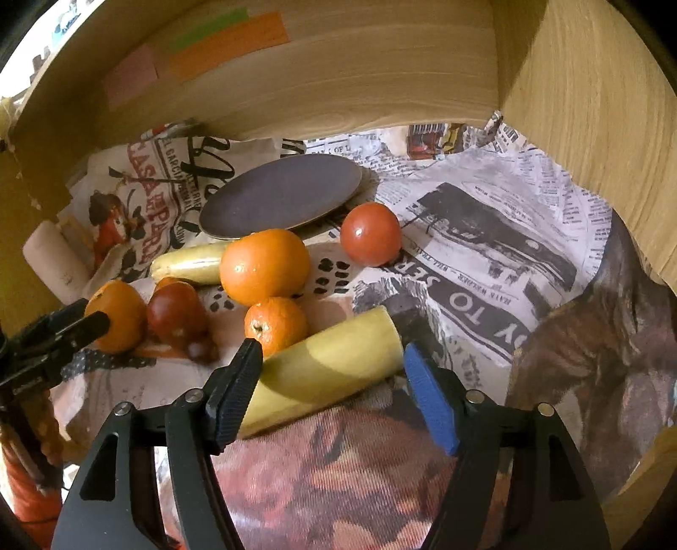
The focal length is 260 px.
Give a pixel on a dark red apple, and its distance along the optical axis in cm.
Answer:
[177,315], 15.3 cm

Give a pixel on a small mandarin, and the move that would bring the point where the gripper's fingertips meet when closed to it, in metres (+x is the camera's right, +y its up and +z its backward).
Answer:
(275,323), offset (-0.031, 0.013, -0.008)

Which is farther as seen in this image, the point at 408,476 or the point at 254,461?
the point at 254,461

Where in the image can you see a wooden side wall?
[593,106]

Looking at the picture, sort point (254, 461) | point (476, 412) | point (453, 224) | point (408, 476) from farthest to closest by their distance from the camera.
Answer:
point (453, 224)
point (254, 461)
point (408, 476)
point (476, 412)

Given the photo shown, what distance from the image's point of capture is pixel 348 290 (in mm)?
184

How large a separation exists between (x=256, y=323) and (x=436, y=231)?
0.546ft

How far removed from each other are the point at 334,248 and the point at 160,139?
0.303 m

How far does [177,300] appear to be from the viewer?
0.506 feet

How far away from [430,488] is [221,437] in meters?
0.089

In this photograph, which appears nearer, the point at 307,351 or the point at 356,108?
the point at 307,351

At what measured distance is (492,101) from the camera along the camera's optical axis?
0.927ft

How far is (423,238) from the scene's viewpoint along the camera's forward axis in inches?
8.27

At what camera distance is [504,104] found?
0.265 meters

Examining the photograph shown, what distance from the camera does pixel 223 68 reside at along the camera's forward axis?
0.283 metres

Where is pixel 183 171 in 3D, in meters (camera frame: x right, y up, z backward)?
(-0.216, 0.159, -0.314)

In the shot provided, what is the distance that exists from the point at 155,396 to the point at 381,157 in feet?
1.269

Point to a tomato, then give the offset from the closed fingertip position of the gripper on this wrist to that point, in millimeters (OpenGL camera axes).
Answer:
(370, 233), offset (26, 69, -46)

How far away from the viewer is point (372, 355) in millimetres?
117

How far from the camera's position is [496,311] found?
138 millimetres

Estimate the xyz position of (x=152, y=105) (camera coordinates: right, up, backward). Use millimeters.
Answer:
(-326, 319, -313)
